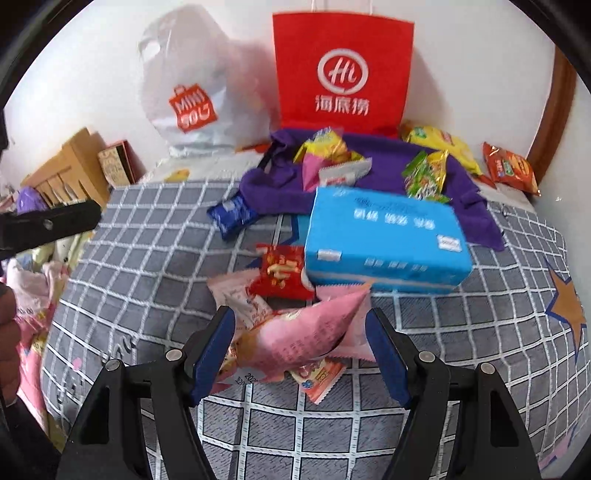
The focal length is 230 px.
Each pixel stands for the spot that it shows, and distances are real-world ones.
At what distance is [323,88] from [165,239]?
349mm

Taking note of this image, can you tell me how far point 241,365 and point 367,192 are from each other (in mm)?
189

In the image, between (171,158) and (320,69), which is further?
(171,158)

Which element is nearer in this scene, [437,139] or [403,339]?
[403,339]

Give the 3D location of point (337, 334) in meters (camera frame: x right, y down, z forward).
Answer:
(0.018, 0.042, 0.107)

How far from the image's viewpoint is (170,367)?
0.209 feet

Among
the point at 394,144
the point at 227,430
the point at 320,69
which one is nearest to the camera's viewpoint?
the point at 227,430

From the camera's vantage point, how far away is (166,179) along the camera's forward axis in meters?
0.36

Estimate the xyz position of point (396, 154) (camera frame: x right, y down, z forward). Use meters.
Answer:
(0.177, -0.178, 0.366)

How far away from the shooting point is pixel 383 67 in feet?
0.86

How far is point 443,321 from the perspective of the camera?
0.19 metres

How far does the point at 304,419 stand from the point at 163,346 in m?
0.14

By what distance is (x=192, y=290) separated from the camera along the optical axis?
217 mm

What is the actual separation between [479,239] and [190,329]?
1.188 feet

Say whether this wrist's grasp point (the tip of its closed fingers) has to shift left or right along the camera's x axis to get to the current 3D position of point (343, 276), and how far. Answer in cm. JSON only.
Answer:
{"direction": "right", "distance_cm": 3.7}

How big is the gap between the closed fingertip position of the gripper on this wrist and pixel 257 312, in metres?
0.06

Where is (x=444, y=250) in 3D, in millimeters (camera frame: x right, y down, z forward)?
(126, 0, 171)

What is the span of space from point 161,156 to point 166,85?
14.94 inches

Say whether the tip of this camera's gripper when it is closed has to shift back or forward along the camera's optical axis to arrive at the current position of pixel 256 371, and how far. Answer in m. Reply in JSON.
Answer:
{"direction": "back", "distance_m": 0.020}

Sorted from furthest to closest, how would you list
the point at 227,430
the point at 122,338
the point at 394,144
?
1. the point at 394,144
2. the point at 122,338
3. the point at 227,430

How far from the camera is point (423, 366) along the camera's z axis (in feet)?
0.21

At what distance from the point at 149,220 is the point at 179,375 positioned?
0.31 meters

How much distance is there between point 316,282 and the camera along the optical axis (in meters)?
0.21

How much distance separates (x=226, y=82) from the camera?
290 millimetres

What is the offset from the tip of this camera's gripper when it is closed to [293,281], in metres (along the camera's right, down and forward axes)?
(-0.007, -0.010, 0.069)

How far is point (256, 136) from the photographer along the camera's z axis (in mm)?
403

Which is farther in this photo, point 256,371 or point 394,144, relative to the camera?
point 394,144
